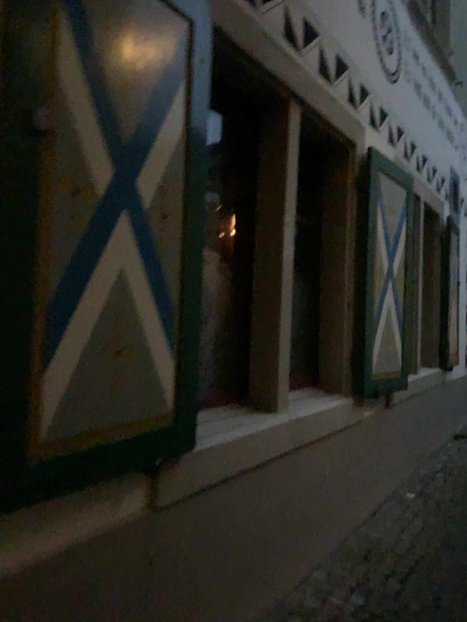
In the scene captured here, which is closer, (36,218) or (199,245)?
(36,218)

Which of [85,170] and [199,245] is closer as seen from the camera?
[85,170]

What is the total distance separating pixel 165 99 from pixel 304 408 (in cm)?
169

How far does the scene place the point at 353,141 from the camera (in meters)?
3.16

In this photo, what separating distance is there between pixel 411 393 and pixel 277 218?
255 centimetres

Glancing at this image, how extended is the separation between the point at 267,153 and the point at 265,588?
200 cm

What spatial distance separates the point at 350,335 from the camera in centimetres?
313

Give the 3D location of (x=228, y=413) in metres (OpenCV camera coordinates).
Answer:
(-0.02, 0.49, 2.34)

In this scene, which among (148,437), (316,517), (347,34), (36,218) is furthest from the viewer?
(347,34)

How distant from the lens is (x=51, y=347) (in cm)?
126

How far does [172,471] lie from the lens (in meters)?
1.73

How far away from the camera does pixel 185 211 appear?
169cm

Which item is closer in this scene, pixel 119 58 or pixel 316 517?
pixel 119 58

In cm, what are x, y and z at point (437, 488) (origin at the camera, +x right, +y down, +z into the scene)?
(154, 139, 390)

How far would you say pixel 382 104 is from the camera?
3684 mm

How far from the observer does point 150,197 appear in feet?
5.09

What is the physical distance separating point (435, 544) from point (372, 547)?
1.29ft

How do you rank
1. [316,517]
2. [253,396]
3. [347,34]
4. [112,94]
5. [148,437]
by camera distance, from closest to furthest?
[112,94]
[148,437]
[253,396]
[316,517]
[347,34]

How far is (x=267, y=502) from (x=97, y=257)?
1438 millimetres

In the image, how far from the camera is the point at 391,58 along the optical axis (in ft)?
12.8

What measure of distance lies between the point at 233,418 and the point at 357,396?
116cm

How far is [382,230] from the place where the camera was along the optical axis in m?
3.35

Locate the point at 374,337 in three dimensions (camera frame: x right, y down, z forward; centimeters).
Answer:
(90, 21, 329)
